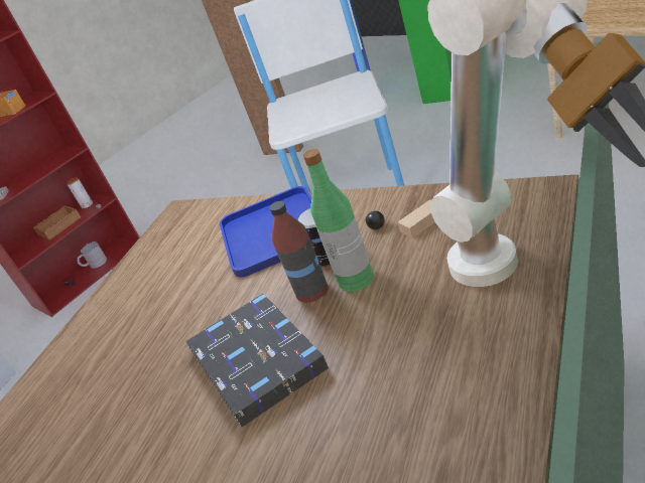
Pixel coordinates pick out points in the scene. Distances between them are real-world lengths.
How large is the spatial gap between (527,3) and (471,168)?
0.902 feet

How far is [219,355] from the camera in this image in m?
1.22

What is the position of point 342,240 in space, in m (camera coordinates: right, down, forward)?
(0.037, -0.001, 1.235)

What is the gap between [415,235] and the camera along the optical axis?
54.72 inches

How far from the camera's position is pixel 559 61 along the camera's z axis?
886 millimetres

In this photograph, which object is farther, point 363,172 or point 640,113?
point 363,172

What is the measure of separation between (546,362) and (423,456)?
24.8cm

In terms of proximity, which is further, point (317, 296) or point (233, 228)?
point (233, 228)

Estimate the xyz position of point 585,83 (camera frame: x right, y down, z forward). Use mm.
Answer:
(349, -211, 871)

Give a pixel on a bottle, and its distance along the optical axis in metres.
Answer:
(297, 256), 1.255 metres

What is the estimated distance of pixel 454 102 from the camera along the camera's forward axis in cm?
99.7

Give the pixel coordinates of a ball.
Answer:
(375,219)

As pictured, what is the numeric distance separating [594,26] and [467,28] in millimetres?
1686

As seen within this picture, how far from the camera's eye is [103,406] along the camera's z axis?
125.9cm

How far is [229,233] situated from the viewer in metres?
1.63

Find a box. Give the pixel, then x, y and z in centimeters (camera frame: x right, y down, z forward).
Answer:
(256, 358), at (-11.9, 21.2, 118.3)

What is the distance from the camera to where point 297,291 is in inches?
51.67

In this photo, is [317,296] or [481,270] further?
[317,296]

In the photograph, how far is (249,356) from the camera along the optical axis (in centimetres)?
119.3

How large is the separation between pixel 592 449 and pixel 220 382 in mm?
643
